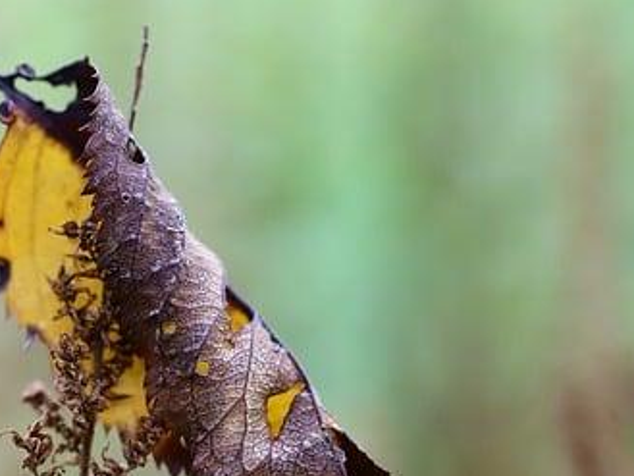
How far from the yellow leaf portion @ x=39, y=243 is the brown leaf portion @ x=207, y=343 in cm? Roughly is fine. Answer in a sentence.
A string stretched from the brown leaf portion @ x=207, y=343 to the yellow leaf portion @ x=39, y=243 would measure 3 centimeters.

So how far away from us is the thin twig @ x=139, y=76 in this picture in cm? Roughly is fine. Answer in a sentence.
The distance between the camera and the thin twig @ x=139, y=76 comes out to 21 centimeters.

